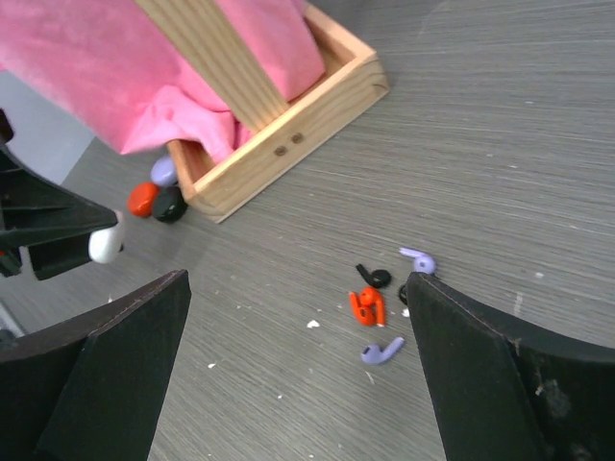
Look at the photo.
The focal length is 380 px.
**Question:** How far do the fingertips need to slide left or right to match up with the white earbud at (x=106, y=242)?
**Answer:** 0.169 meters to the left

**Question:** how far do the fingers have to go forward to get to the white earbud at (x=106, y=242)
**Answer:** 0.123 meters

